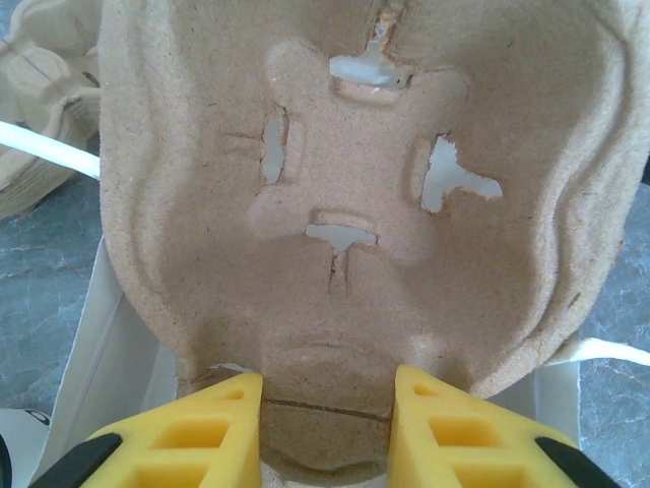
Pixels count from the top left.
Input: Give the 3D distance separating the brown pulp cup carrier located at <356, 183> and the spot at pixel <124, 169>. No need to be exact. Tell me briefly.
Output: Somewhere around 0.06 m.
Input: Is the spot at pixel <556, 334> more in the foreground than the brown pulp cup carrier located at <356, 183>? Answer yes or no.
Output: yes
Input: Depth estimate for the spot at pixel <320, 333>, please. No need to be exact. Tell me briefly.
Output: I'd say 0.09 m.
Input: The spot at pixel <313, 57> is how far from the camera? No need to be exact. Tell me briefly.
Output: Around 0.10 m.
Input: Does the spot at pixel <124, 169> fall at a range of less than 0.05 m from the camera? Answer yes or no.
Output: no
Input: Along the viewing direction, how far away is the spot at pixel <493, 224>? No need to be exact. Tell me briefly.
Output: I'd say 0.09 m.
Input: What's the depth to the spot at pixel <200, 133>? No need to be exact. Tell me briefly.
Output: It's roughly 0.09 m from the lens.
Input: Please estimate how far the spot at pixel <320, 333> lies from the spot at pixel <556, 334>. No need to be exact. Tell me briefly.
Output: 0.05 m or so.
